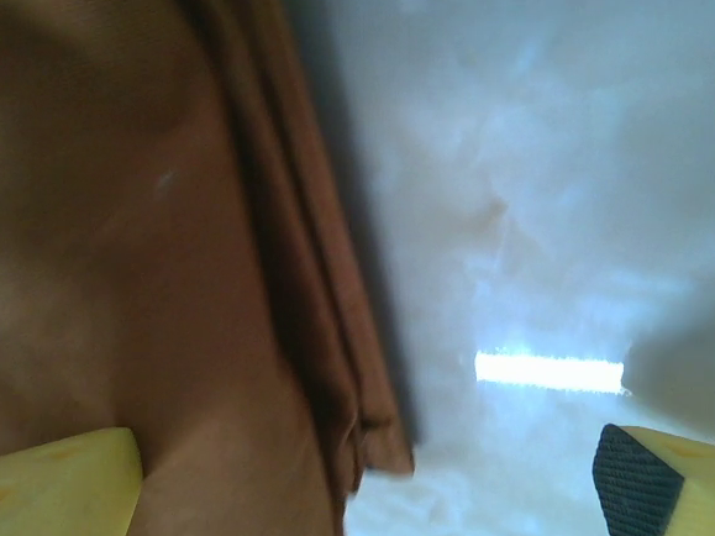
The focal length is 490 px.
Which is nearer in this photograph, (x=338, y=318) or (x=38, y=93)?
(x=38, y=93)

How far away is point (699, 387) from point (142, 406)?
0.344 feet

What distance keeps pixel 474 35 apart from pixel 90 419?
0.099 metres

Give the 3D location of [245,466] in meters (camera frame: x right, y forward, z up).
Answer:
(-0.024, 0.105, -0.043)

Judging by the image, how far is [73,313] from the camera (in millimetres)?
84

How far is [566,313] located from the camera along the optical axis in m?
0.099

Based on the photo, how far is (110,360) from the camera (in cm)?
8.8

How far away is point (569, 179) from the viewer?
0.288 feet

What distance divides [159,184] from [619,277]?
8.7 centimetres

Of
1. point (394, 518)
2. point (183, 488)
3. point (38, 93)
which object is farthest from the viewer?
point (394, 518)

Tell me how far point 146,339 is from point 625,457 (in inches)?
3.49

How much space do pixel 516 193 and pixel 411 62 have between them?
0.033 meters

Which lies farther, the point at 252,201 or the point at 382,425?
the point at 382,425

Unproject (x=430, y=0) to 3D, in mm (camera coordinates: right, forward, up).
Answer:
(14, 89, 50)

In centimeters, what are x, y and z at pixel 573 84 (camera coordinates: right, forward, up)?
(3.7, 8.1, 3.1)

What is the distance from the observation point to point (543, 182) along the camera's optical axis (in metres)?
0.091

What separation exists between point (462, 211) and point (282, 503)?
7.8 cm

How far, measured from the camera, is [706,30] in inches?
2.69

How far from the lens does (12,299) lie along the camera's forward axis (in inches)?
3.12

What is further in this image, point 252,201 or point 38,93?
point 252,201

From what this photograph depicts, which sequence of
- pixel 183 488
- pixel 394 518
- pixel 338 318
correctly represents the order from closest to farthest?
1. pixel 183 488
2. pixel 338 318
3. pixel 394 518

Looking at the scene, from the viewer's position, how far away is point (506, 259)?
4.01 inches

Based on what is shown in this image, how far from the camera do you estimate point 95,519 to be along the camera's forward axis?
0.081 metres
